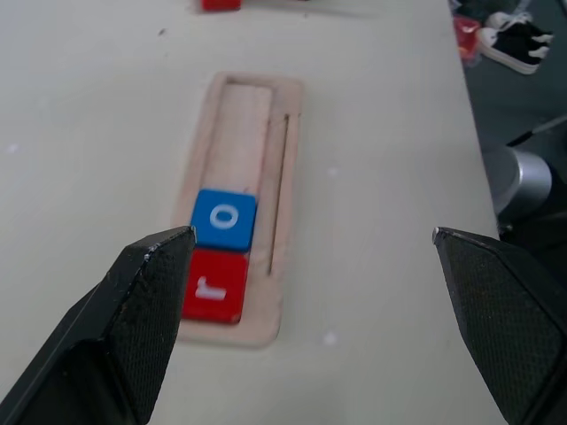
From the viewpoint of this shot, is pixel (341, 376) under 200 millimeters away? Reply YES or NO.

YES

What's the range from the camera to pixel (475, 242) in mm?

~84 millimeters

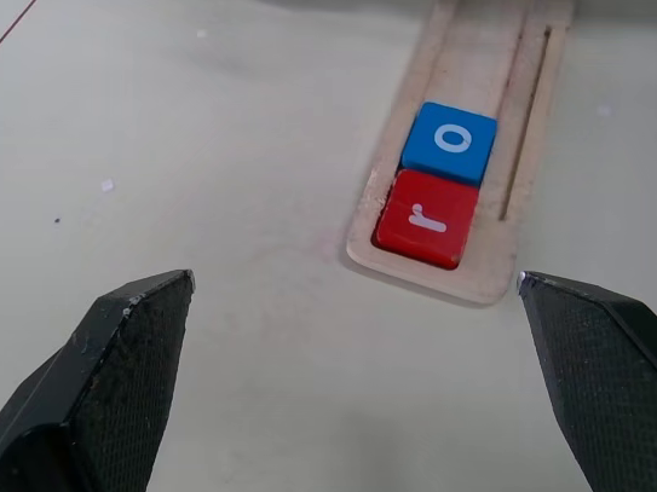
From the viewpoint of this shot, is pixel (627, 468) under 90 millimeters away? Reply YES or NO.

YES

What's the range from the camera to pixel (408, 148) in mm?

~186 millimeters

